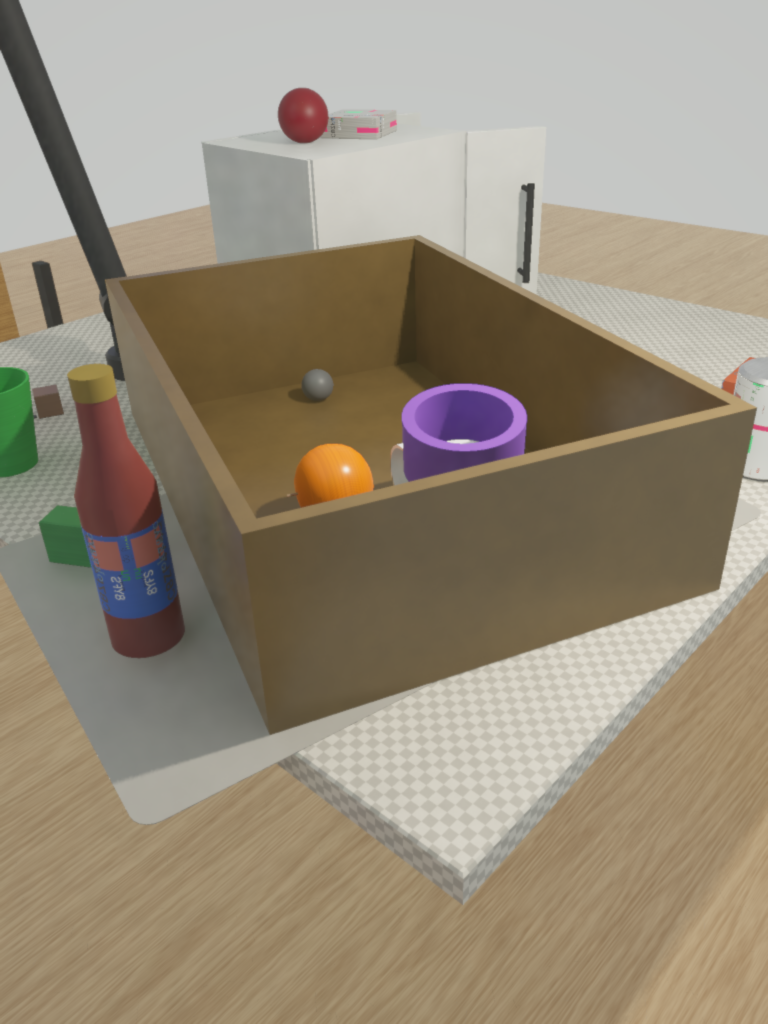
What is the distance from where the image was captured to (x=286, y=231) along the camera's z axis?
1124 millimetres

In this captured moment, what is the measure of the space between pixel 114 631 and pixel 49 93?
2.235 ft

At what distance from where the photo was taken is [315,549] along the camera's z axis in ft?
1.824

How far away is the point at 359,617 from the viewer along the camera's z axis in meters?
0.598

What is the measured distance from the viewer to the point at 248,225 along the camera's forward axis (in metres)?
1.180

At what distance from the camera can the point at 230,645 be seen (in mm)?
703

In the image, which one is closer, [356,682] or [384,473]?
[356,682]

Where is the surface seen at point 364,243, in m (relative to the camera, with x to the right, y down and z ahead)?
(-0.025, -0.340, 1.103)

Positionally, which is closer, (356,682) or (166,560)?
(356,682)

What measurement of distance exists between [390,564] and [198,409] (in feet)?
1.903

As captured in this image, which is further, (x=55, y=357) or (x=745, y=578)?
(x=55, y=357)

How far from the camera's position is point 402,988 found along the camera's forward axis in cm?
126.5

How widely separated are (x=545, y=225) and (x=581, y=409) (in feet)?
14.964

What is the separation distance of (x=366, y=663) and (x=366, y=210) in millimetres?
708

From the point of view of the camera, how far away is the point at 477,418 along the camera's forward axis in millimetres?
711

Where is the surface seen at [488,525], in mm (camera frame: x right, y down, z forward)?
(73, 9, 605)

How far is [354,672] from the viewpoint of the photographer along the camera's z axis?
0.621 meters
